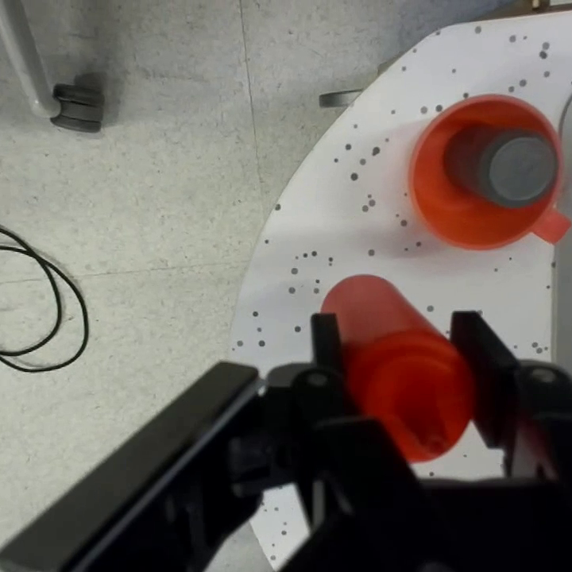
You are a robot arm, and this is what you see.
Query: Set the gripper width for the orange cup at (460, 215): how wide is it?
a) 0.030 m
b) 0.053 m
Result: b) 0.053 m
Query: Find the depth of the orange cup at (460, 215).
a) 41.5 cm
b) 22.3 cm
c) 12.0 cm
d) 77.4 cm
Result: b) 22.3 cm
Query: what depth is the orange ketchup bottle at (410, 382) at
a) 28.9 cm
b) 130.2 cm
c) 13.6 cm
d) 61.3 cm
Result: c) 13.6 cm
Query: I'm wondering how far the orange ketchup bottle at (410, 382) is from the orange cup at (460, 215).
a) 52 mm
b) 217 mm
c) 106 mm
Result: c) 106 mm
